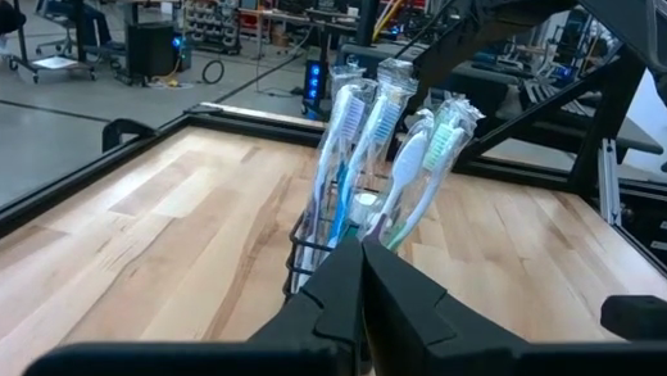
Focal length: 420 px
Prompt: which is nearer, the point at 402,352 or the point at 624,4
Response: The point at 402,352

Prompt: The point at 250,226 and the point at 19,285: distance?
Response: 21.4 cm

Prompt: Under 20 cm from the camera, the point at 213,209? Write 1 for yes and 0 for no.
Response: 0

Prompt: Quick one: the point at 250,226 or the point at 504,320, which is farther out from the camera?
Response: The point at 250,226

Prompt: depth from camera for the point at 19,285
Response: 33.0 cm

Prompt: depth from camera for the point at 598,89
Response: 64.9 cm

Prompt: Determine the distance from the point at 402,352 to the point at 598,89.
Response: 72.6 cm

